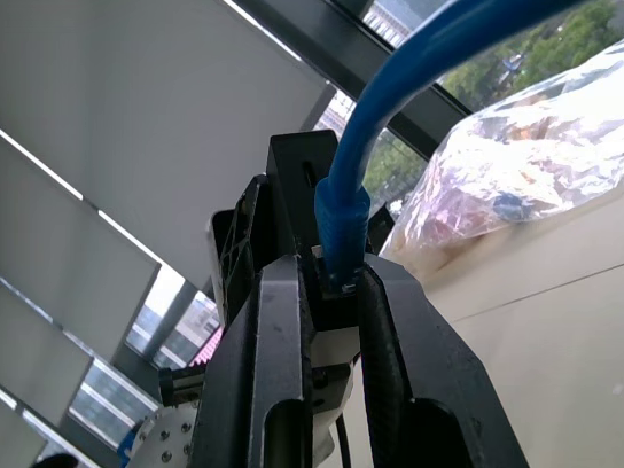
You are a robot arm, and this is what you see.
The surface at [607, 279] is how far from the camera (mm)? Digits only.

287

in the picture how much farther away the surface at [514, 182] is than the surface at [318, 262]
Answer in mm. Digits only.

338

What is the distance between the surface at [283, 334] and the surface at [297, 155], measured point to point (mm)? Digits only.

78

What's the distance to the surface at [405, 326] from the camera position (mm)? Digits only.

69

